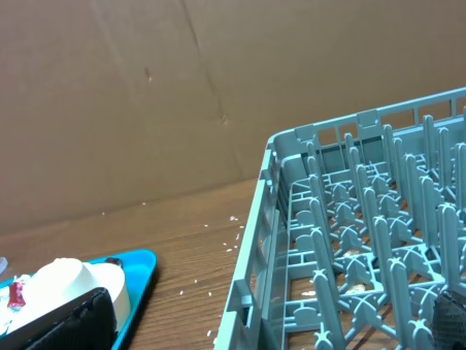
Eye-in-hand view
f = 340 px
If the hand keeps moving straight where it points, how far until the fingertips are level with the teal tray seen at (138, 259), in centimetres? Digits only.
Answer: 31.3
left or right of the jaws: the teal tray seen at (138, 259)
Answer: left
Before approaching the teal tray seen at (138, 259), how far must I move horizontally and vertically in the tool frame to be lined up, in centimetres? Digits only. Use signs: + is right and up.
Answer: [-19.2, -22.2]
